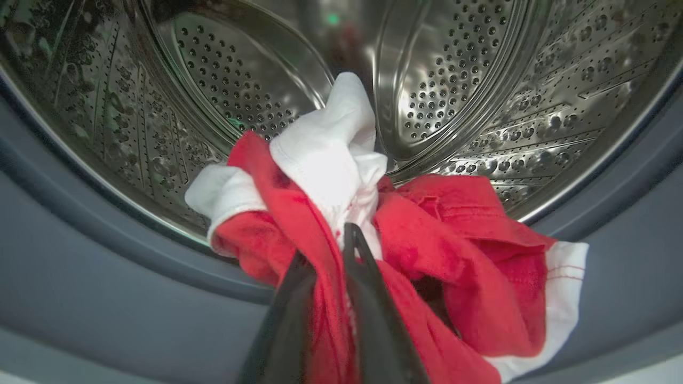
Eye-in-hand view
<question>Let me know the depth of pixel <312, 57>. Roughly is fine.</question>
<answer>31 cm</answer>
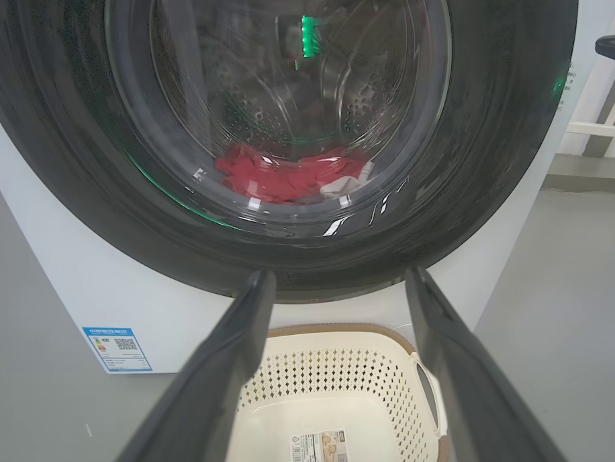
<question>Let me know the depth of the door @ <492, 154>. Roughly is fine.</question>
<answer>27 cm</answer>
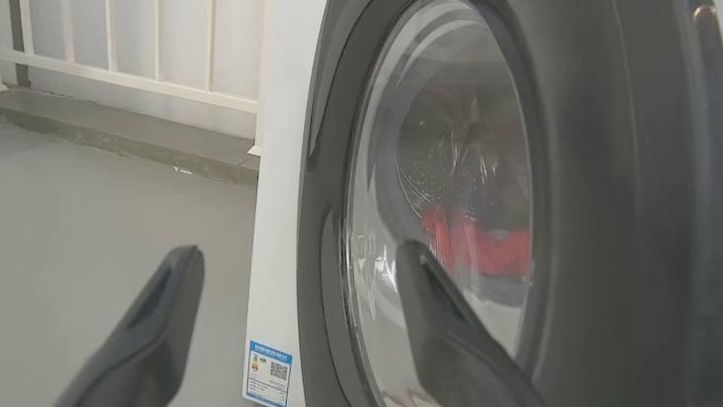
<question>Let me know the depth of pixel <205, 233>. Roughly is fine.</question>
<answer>109 cm</answer>
